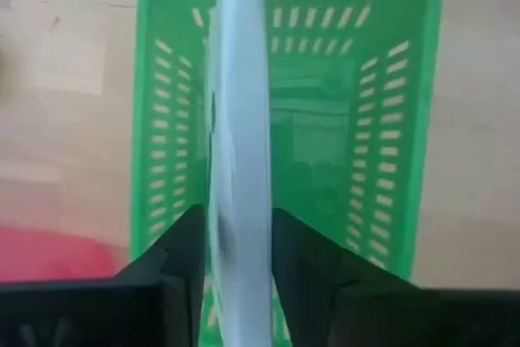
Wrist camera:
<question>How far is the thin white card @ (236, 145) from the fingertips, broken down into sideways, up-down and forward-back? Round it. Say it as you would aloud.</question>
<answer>Left zero centimetres; up three centimetres; back one centimetre.</answer>
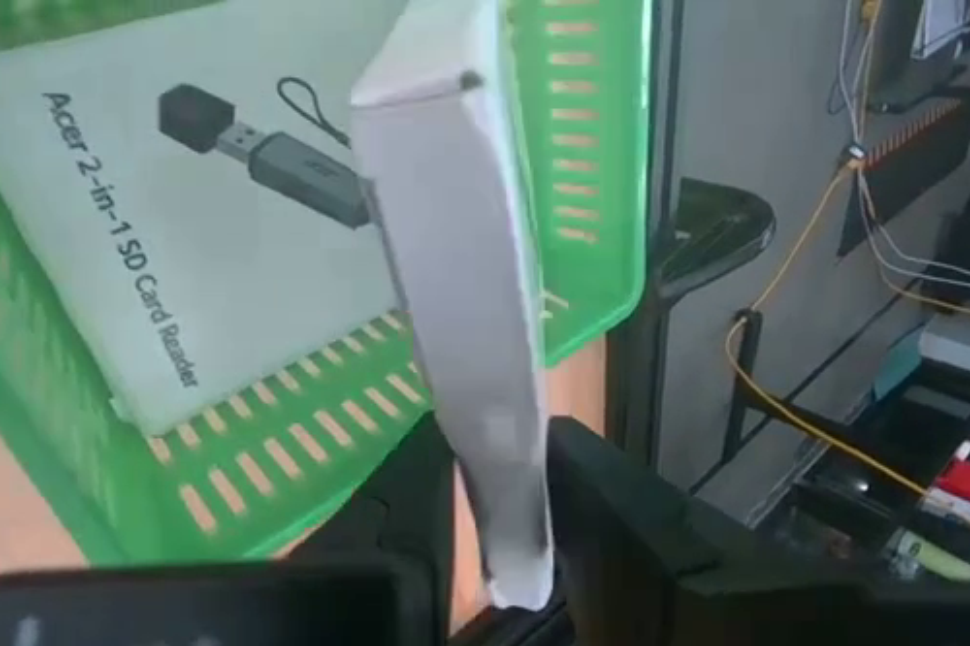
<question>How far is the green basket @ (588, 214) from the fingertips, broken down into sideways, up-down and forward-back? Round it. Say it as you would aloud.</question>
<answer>Right three centimetres; up three centimetres; forward eight centimetres.</answer>
